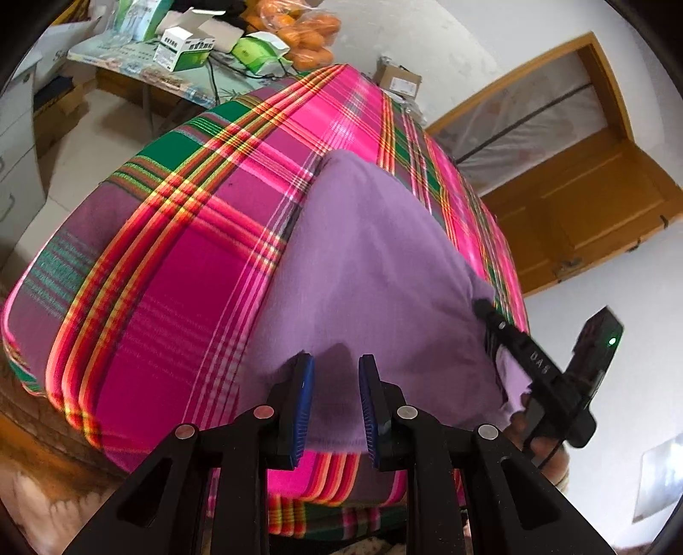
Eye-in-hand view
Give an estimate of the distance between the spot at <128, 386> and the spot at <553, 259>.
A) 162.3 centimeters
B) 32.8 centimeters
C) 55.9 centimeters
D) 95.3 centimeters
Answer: A
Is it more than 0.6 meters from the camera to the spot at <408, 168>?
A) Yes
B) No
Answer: B
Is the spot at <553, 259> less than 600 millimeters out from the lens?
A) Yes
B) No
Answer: B
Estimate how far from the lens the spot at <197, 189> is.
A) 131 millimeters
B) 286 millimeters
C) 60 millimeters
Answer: A
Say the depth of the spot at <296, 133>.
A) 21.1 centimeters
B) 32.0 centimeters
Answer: A
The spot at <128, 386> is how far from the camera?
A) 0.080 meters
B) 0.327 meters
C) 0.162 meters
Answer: A
